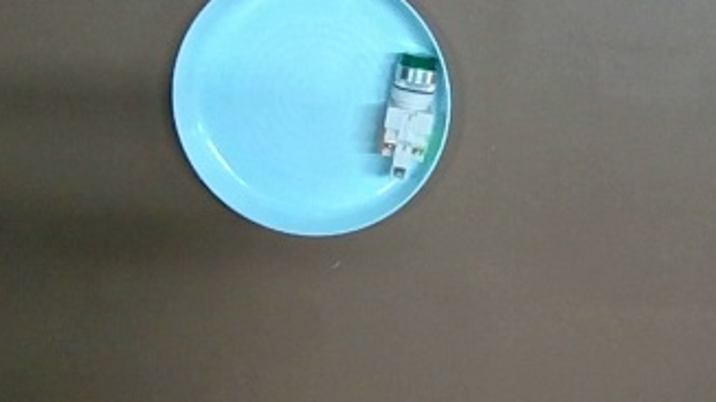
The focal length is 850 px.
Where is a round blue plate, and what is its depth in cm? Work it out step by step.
Pixel: (284, 64)
Edges: (174, 98), (449, 98)
Size in pixels = 449 - 174 = 275 px
True size ≈ 18.4 cm
Distance = focal length × true size / size in pixels = 850 × 18.4 / 275 = 56.9 cm
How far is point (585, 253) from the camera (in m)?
0.607
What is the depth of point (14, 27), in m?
0.569
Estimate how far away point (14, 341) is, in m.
0.624
